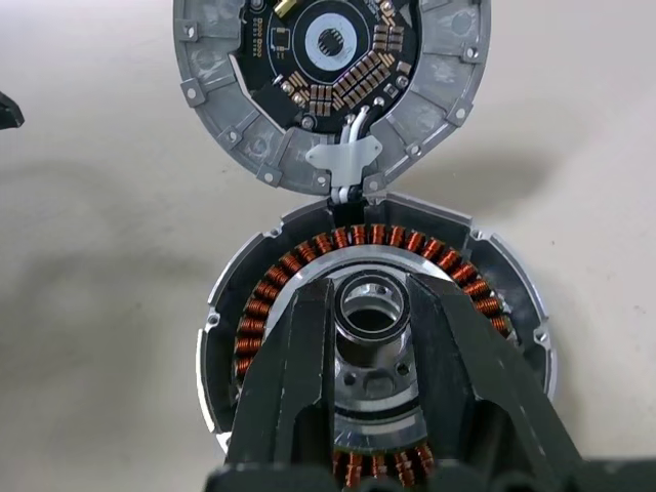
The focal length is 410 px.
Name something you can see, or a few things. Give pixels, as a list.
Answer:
- hub ring [370,309]

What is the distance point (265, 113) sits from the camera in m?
0.122

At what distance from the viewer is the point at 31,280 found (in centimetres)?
16.6

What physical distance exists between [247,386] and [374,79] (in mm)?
95

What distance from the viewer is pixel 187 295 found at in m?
0.151

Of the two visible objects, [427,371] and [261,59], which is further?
[261,59]

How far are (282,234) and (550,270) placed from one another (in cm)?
9.1

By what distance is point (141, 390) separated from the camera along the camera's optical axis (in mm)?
134

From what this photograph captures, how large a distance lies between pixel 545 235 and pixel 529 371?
9.3 cm

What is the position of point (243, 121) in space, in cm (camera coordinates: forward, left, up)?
(12.1, 2.5, 3.9)

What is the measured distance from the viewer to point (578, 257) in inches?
5.35

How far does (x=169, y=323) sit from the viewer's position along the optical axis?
0.146m

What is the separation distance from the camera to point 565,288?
131mm

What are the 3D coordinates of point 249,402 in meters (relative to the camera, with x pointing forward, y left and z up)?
(0.062, 0.012, -0.024)

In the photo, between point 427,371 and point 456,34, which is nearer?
point 427,371

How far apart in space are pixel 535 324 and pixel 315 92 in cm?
8.9

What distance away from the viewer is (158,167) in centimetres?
19.1
